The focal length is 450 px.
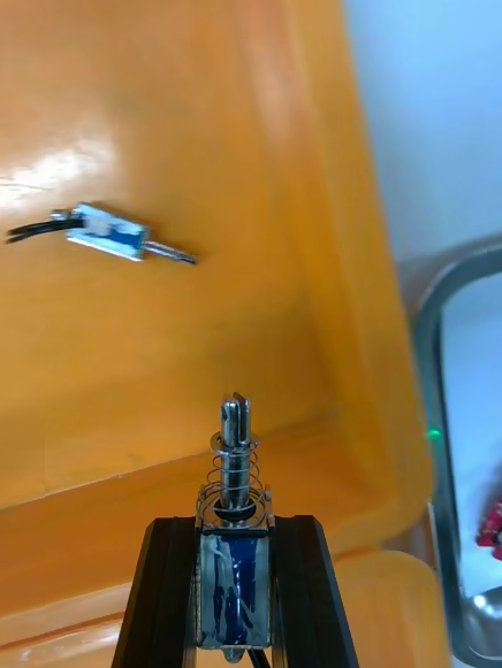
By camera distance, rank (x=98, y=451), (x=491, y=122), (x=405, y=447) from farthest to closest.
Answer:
(x=98, y=451) > (x=491, y=122) > (x=405, y=447)

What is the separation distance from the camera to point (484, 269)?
7.43 inches

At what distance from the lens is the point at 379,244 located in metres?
0.146

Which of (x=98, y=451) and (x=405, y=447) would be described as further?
(x=98, y=451)

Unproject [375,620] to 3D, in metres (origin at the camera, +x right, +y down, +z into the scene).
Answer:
(0.055, 0.126, 0.204)

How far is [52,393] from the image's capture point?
0.717 feet

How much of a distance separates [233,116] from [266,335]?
9.8 cm

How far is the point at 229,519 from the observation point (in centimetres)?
9.6

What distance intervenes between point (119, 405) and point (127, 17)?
0.169 metres

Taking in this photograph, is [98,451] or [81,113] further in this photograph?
[98,451]

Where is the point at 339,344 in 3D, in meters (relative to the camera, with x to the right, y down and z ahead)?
(0.038, 0.004, 0.197)

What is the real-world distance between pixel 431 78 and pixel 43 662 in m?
0.297

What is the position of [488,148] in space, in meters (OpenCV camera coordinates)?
(0.106, -0.083, 0.201)

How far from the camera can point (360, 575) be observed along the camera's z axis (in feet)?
0.625

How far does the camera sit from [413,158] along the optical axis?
0.199 m

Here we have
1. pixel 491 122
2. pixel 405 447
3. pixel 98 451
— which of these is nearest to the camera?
pixel 405 447

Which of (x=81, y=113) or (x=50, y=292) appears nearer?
(x=81, y=113)

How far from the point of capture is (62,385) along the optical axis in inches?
8.56

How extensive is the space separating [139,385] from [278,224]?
10.2 centimetres

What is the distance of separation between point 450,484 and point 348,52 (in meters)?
0.231

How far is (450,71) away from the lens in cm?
18.8

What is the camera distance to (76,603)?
183mm

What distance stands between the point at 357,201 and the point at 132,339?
0.402ft
